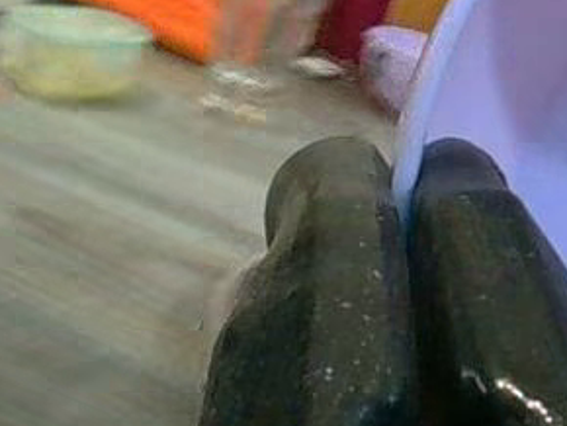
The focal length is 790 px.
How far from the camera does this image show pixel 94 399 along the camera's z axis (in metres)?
0.275

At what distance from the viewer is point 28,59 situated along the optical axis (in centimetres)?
49.6

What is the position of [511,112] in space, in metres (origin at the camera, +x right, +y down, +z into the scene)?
(0.034, -0.015, 0.117)

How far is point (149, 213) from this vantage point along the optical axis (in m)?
0.407

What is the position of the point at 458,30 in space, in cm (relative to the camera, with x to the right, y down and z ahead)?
(1.9, -1.9, 8.2)

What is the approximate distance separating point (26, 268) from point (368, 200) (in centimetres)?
28.3

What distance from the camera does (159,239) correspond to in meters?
0.385

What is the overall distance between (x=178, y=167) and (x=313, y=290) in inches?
16.27

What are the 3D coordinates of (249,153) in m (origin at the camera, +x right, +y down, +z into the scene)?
(-0.023, -0.040, 0.522)

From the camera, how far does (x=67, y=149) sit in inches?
17.67

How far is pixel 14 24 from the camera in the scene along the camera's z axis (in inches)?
19.43

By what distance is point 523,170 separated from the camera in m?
0.122

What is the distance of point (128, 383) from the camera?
286 millimetres

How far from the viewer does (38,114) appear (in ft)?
1.588
